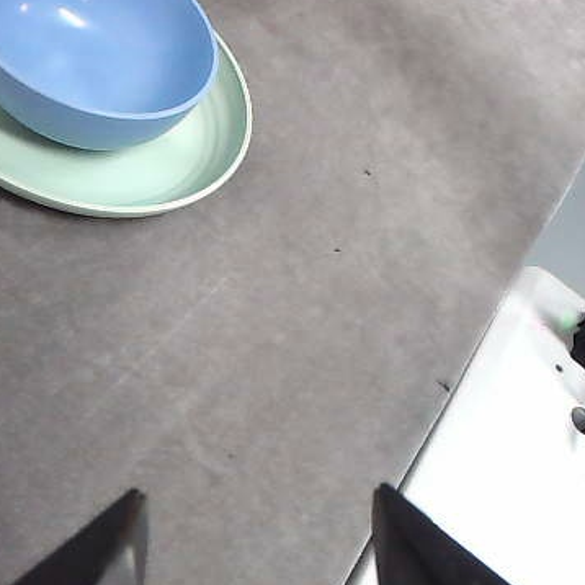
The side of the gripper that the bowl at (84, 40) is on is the left.
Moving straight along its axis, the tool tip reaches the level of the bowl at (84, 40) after 0.368 m.
